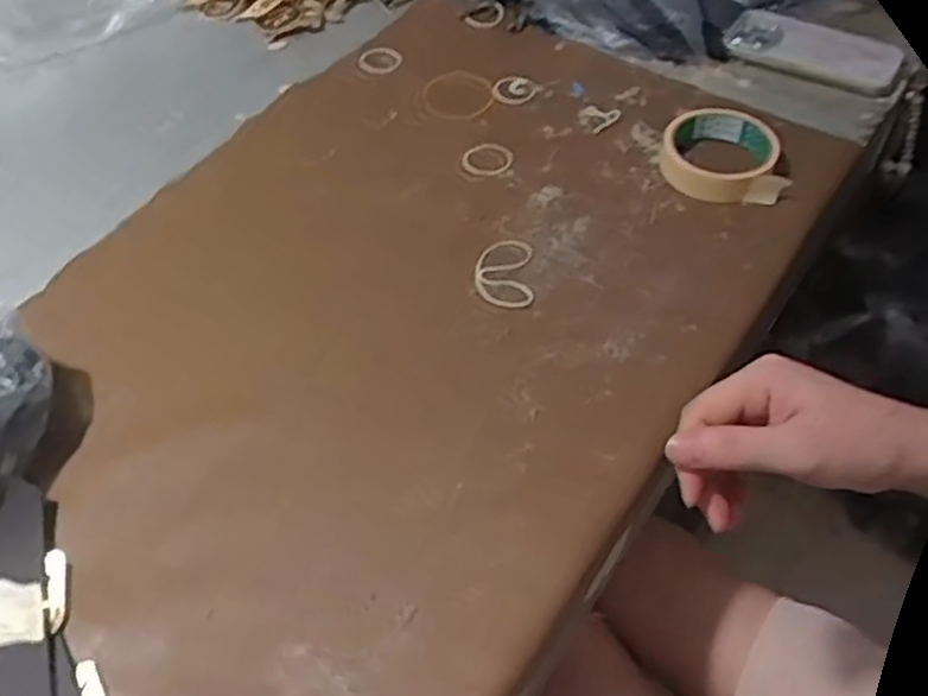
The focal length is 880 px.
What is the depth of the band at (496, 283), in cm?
66.7
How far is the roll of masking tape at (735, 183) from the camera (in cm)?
72.5
